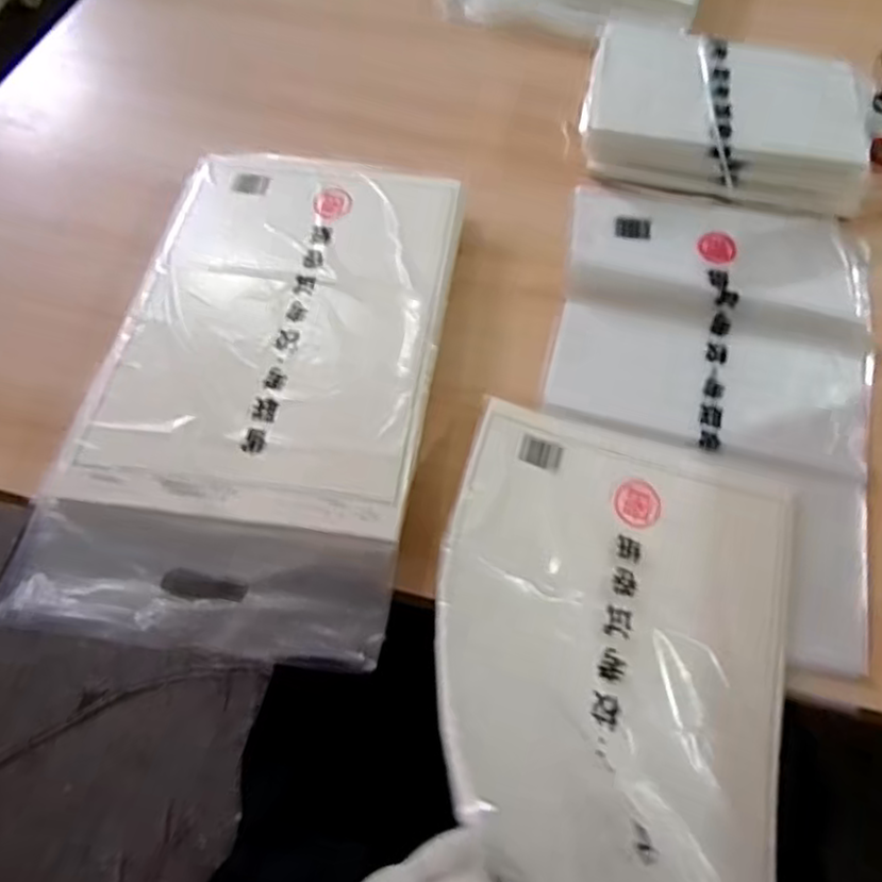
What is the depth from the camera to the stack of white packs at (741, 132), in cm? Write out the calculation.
Edges: (585, 94), (870, 147)
Physical size parallel to the image plane ≈ 32.8 cm
Size in pixels = √((870 − 585)² + (147 − 94)²) = 290 px
Focal length ≈ 750 px
Depth = focal length × physical size ÷ size in pixels = 750 × 32.8 ÷ 290 = 84.8 cm
